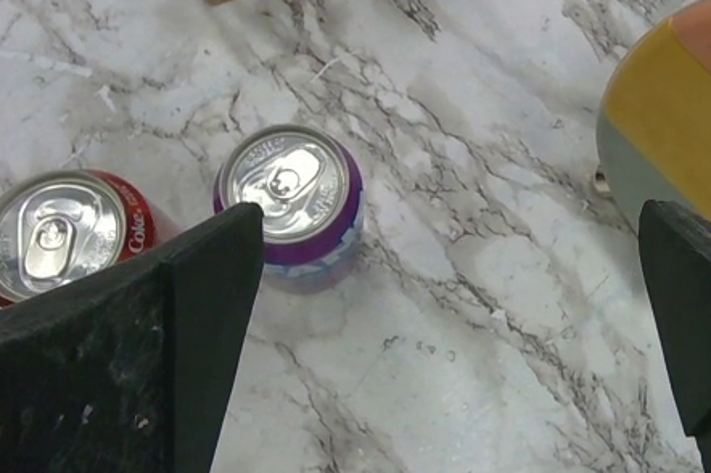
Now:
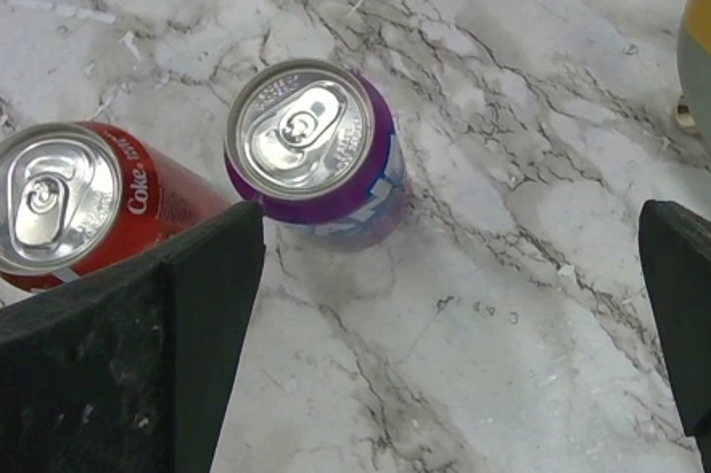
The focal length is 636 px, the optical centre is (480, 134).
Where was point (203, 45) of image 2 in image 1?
[176, 102]
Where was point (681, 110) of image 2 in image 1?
[598, 177]
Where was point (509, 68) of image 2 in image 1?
[453, 135]
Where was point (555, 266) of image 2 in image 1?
[489, 310]
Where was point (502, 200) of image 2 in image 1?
[444, 251]
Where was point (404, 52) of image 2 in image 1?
[361, 117]
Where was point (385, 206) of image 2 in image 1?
[347, 253]
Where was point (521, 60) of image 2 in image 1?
[464, 128]
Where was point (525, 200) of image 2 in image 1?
[464, 251]
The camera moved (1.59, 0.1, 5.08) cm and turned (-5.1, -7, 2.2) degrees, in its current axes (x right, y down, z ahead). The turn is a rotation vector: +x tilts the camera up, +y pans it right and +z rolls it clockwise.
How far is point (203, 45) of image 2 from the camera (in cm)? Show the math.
Match in image 1: (176, 102)
Lens distortion: small
Without the rotation = (176, 102) rotated by (5.1, 7, -2.2) degrees = (263, 58)
Parallax in x = 263 - 203 = 60 px
Pixels from centre = 263 - 480 = -217 px
Depth = (focal length * move right - pixels from centre * move ahead) / parallax = (636 * 1.59 - (-217) * 5.08) / 60 = (1011.24 - (-1102.36)) / 60 = 2113.6 / 60 = 35.2 cm
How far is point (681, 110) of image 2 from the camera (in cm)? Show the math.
Match in image 1: (598, 177)
Lens distortion: small
Without the rotation = (598, 177) rotated by (5.1, 7, -2.2) degrees = (681, 115)
Parallax in y = 115 - 110 = 5 px, too small to triangulate
Depth: about 34.6 cm
